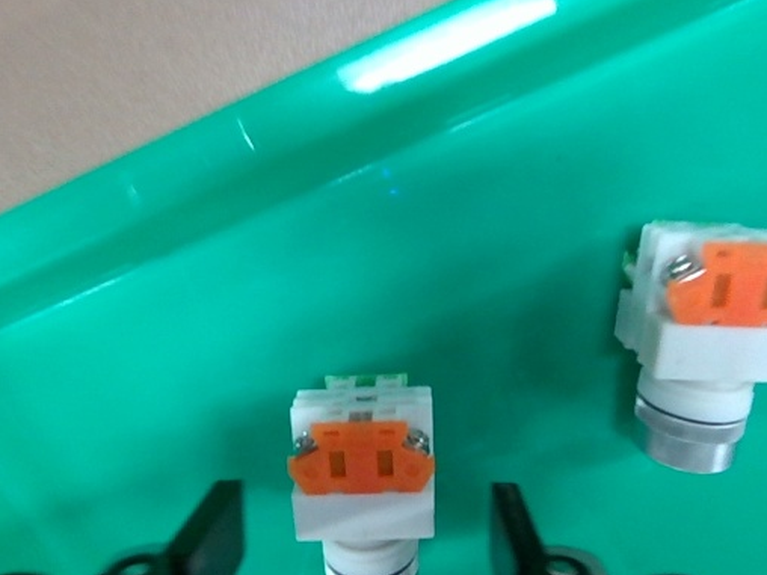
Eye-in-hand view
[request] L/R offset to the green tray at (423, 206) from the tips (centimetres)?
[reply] 1.6 centimetres to the right.
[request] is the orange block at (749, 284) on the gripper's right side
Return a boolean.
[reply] True
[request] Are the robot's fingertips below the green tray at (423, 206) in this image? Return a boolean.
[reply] True.
